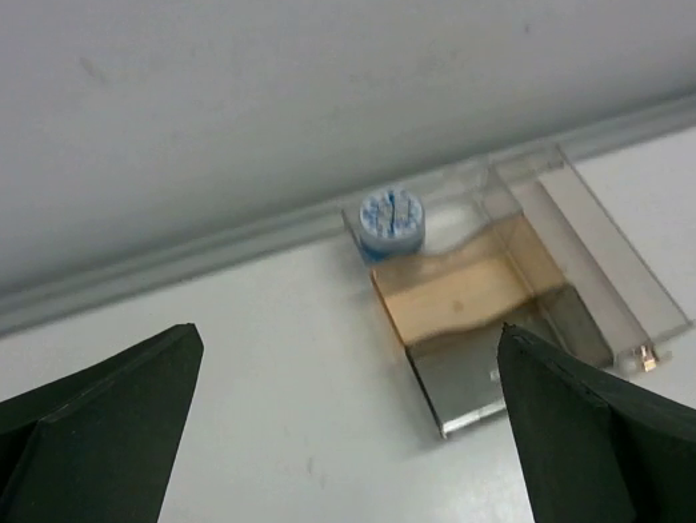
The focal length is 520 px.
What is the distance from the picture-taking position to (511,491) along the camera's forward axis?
1.408ft

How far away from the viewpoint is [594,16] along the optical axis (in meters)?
0.522

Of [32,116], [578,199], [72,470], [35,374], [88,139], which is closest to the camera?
[72,470]

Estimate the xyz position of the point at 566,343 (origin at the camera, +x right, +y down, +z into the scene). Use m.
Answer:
(0.206, 0.077, 0.483)

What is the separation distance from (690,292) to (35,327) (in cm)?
66.1

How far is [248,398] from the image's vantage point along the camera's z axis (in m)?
0.483

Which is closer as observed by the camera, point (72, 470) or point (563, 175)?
point (72, 470)

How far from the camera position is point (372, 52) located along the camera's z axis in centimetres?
48.1

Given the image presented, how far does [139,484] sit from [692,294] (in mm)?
555

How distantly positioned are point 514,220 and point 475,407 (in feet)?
0.579

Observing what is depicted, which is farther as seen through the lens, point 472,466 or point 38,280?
point 38,280

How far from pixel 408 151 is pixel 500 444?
0.336 metres

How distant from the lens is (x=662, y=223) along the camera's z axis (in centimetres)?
54.9

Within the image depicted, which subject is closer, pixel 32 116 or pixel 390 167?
pixel 32 116

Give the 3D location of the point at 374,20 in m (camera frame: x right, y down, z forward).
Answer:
(0.023, -0.208, 0.453)

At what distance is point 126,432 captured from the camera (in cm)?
10.7

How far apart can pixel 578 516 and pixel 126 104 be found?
460mm

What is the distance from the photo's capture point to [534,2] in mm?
486

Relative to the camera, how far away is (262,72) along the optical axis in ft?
1.521

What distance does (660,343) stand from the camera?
17.41 inches

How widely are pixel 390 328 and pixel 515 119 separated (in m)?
0.304

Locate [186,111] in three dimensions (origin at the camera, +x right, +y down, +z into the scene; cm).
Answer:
(-14.4, -13.4, 47.3)

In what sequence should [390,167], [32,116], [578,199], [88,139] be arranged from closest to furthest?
[32,116]
[88,139]
[578,199]
[390,167]
